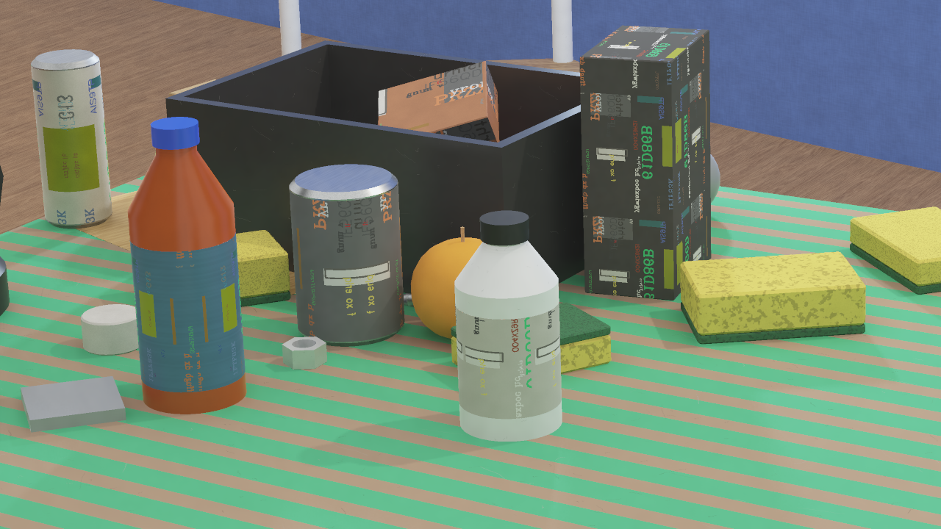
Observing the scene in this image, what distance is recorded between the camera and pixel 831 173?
464.6cm

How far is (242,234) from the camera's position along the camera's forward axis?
188.5 cm

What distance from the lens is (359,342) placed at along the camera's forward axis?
5.758 feet

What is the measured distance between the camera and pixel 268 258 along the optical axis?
6.033 ft

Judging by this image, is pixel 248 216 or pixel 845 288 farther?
pixel 248 216

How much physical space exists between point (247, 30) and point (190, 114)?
3.98 meters

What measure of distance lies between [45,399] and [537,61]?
6.669ft

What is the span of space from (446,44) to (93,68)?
3512 millimetres

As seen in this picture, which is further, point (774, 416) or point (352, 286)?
point (352, 286)

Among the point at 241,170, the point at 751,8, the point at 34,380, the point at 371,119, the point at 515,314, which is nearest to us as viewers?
the point at 515,314

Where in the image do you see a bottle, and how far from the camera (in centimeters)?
[508, 336], 156.7 centimeters

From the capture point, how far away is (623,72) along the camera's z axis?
178.3 cm

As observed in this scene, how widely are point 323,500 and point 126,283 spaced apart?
0.44 meters

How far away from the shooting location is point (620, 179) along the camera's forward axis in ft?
5.93

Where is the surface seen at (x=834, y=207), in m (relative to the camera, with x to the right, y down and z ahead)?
(0.284, -0.044, 2.017)

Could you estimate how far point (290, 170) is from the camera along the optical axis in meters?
1.89

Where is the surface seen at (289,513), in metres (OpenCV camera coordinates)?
(-0.105, 0.144, 1.499)

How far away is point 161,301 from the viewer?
1630 millimetres
